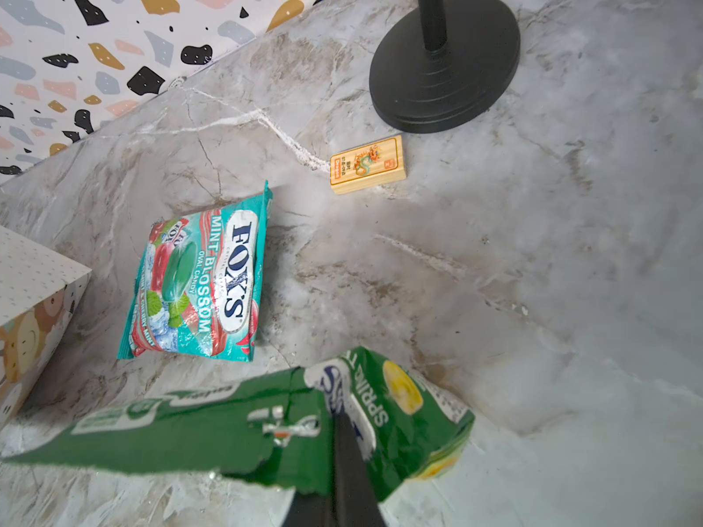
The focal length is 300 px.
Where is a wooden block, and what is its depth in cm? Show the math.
Location: (370, 165)
Edges: (330, 173), (403, 156)
Apparent size = √((403 - 330)² + (173 - 156)²) = 75 px
Actual size ≈ 5.8 cm
Depth = focal length × actual size / apparent size = 300 × 5.8 / 75 = 23.2 cm
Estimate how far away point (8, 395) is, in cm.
26.0
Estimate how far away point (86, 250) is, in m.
0.390
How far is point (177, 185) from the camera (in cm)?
34.8
